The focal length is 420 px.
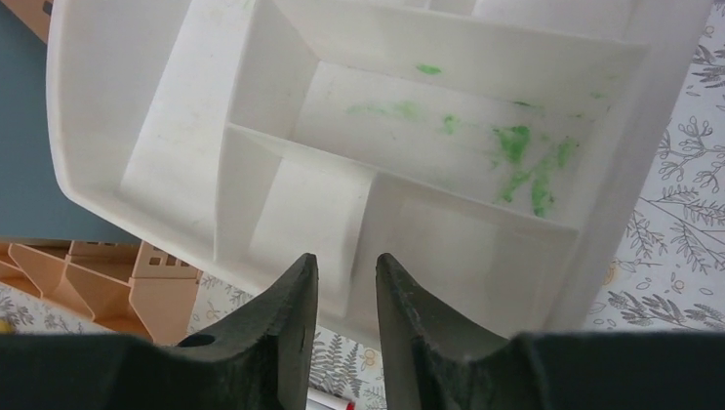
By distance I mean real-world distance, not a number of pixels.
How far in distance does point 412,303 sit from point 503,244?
0.069 metres

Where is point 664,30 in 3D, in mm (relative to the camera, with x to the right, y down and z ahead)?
(80, -46, 115)

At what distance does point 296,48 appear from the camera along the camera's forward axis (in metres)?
0.185

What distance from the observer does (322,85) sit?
0.642ft

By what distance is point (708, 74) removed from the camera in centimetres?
33.8

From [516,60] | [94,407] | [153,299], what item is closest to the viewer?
[94,407]

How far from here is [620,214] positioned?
0.112 m

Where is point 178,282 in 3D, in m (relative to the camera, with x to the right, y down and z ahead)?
(-0.181, 0.076, 0.404)

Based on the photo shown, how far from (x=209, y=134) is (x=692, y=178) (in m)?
0.351

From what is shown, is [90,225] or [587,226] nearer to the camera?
[587,226]

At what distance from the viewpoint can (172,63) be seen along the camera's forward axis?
0.225 m

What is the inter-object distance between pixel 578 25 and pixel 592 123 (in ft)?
0.128

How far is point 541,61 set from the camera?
138 mm

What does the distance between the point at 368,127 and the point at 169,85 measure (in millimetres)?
117

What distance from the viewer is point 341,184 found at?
18.2 cm

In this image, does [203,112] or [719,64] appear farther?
[719,64]

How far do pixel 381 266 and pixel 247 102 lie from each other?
9.1cm

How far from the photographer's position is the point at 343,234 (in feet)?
0.591

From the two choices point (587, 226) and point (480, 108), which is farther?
point (480, 108)

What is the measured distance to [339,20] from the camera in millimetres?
162

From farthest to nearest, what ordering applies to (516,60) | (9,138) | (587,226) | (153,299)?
1. (153,299)
2. (9,138)
3. (516,60)
4. (587,226)

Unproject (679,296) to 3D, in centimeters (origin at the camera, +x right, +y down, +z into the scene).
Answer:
(23.6, 6.8, 31.8)

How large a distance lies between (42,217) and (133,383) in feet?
1.053
